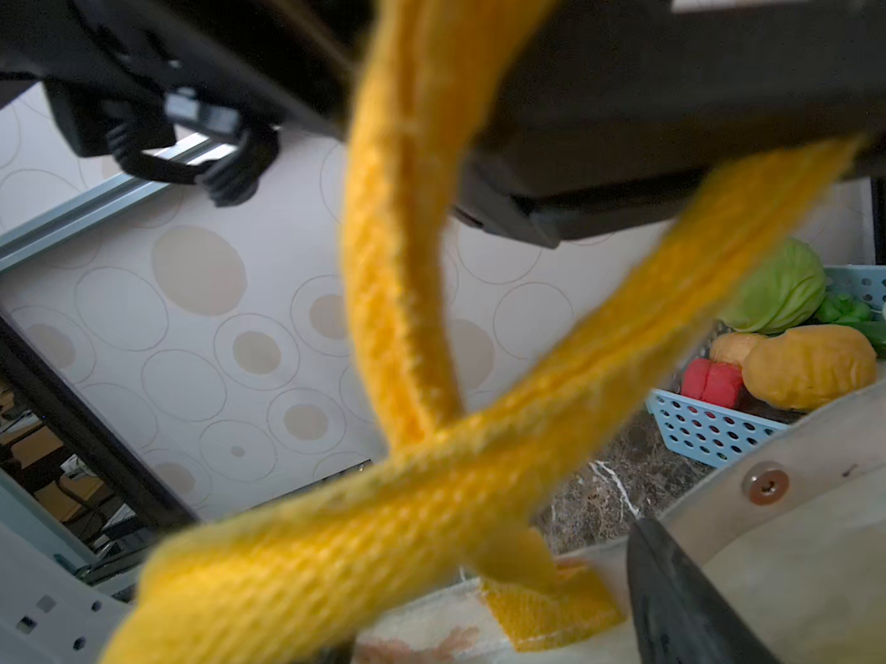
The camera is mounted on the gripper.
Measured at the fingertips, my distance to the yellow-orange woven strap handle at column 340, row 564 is 6 centimetres.
